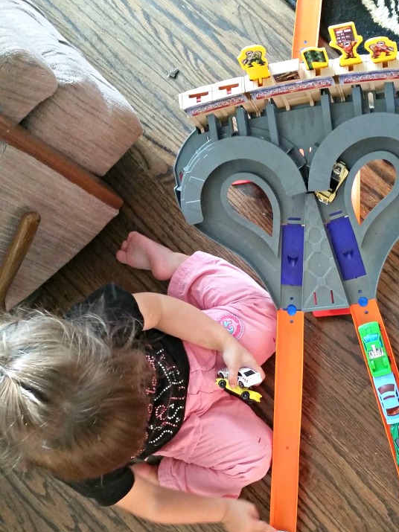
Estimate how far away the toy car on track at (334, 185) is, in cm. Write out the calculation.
Edges: (345, 164), (319, 201)
Real size ≈ 7.0 cm
Size in the image = √((345 − 319)² + (201 − 164)²) = 45 px
Focal length ≈ 550 px
Distance = focal length × real size ÷ size in the image = 550 × 7.0 ÷ 45 = 85.6 cm
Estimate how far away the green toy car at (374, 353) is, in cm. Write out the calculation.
Edges: (366, 323), (382, 376)
Real size ≈ 8.7 cm
Size in the image = √((382 − 366)² + (376 − 323)²) = 55 px
Distance = focal length × real size ÷ size in the image = 550 × 8.7 ÷ 55 = 87.0 cm
